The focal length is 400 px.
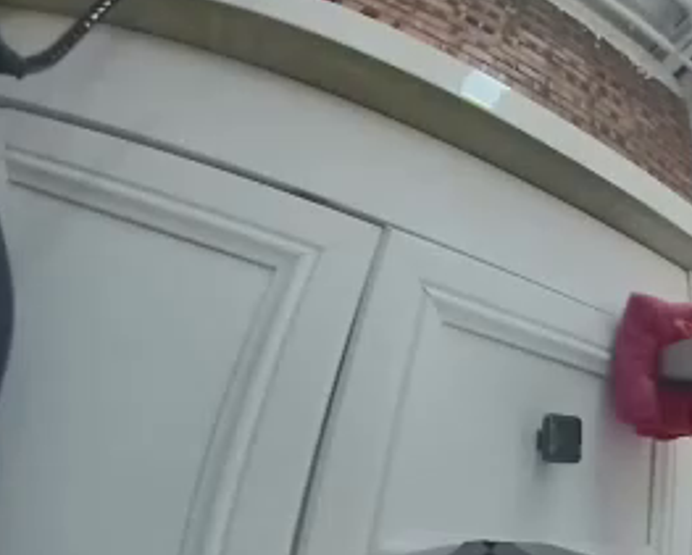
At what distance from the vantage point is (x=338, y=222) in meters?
0.25

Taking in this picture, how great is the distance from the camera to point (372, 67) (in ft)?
0.87

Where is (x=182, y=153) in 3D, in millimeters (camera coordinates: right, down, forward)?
(-100, -75, 251)

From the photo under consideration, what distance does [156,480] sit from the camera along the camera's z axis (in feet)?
0.58

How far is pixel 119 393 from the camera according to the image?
19.1 centimetres

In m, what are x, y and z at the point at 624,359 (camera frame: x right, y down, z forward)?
(0.190, 0.052, 0.224)

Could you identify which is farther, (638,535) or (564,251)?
(564,251)

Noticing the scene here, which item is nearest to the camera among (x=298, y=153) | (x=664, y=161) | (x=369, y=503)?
(x=369, y=503)

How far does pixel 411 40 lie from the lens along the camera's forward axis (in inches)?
10.75

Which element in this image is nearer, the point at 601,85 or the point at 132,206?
the point at 132,206

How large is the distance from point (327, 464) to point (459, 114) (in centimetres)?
23.8

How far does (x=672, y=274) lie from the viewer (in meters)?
0.29

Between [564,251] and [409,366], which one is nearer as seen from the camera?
[409,366]

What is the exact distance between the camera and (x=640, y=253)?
0.950 ft

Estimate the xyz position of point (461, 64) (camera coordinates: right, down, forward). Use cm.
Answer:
(7.4, -15.8, 27.4)

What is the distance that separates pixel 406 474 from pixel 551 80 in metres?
1.48

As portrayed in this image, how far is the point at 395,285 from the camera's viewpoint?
0.23 meters

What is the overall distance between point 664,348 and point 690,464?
0.11m

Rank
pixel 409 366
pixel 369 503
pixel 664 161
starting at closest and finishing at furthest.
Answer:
pixel 369 503 < pixel 409 366 < pixel 664 161

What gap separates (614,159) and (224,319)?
306 mm

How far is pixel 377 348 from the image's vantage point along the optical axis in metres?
0.22

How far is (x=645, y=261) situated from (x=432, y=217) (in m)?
0.21

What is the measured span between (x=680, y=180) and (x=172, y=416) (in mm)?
1790
